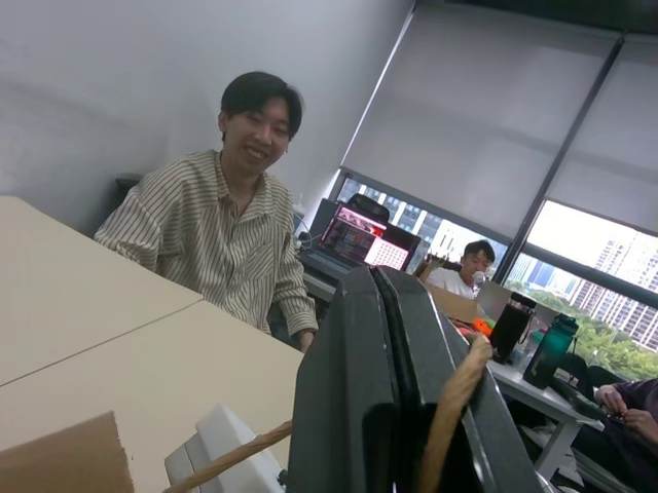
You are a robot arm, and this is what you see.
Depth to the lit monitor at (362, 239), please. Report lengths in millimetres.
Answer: 1562 millimetres.
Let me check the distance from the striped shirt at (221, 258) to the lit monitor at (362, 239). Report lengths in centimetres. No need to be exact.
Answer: 69 centimetres.
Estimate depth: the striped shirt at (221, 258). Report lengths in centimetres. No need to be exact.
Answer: 101 centimetres.
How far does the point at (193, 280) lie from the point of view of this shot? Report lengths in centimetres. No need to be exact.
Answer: 102 centimetres.
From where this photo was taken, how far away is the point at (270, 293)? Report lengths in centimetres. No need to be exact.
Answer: 113 centimetres.
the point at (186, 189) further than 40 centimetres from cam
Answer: Yes.
